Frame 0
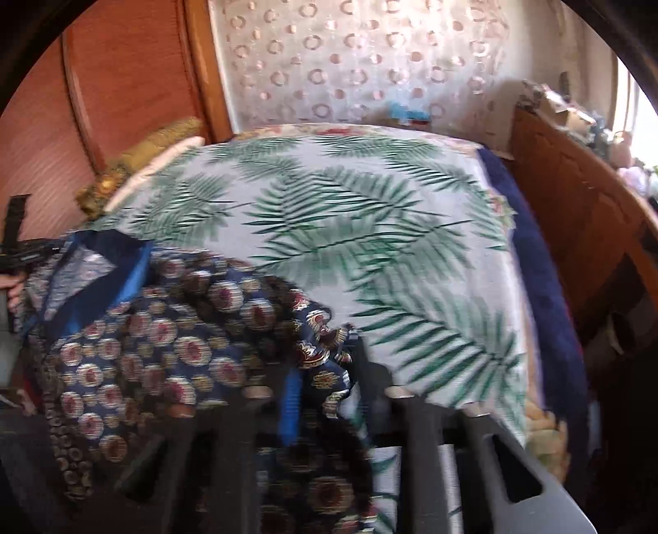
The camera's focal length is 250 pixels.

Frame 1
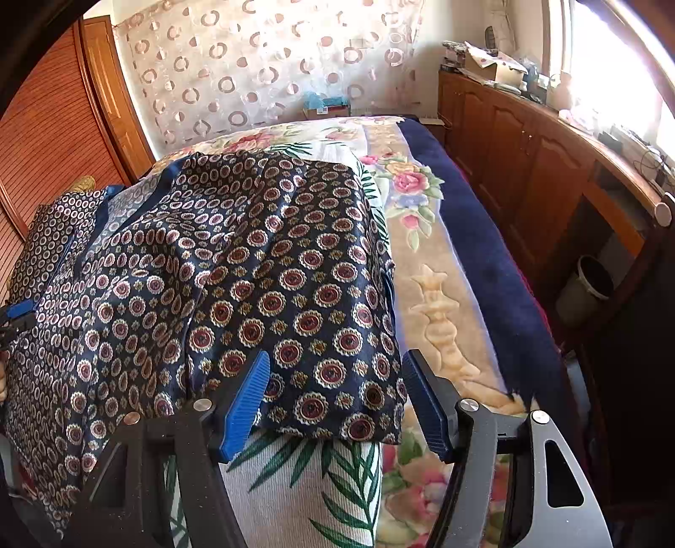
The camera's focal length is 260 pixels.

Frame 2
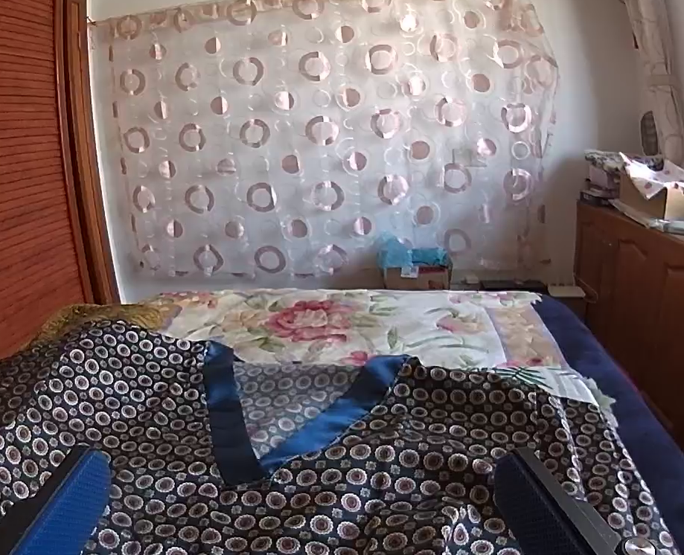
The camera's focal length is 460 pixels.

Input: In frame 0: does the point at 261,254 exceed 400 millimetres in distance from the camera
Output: no
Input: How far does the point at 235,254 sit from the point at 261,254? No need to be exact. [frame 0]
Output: roughly 20 millimetres
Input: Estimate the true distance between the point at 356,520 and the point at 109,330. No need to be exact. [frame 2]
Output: Somewhere around 349 millimetres.
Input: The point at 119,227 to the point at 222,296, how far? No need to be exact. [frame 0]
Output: ~261 millimetres
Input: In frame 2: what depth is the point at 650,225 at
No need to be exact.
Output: Its depth is about 1425 millimetres.
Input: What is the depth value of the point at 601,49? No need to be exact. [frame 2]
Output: Estimated at 1812 millimetres.
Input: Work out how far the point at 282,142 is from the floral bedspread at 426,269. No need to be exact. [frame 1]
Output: Approximately 867 millimetres.
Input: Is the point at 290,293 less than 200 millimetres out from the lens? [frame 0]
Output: yes
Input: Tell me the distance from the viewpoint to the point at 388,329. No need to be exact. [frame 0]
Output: It's roughly 128 millimetres from the lens.
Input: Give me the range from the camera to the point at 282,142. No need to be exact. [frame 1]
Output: 987 millimetres, roughly.
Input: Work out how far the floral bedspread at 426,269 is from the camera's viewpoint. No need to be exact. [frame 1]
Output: About 505 millimetres from the camera.
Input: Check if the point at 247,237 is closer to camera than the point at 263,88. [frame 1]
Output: yes
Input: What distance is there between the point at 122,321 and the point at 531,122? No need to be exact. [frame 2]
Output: My estimate is 1997 millimetres.
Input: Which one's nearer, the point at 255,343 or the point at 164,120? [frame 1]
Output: Going with the point at 255,343.
